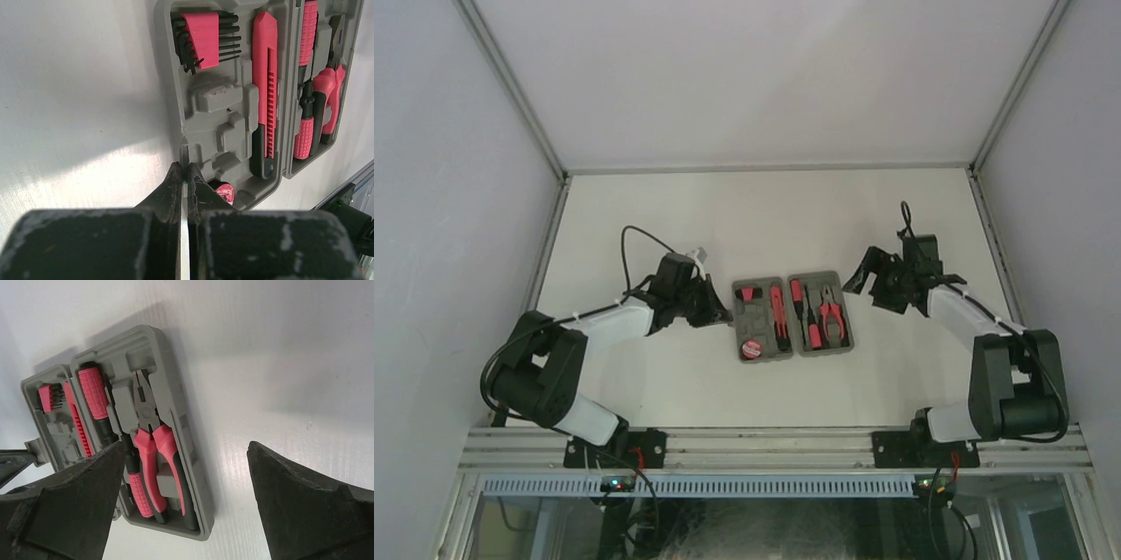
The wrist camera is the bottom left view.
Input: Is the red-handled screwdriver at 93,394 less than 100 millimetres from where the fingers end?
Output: No.
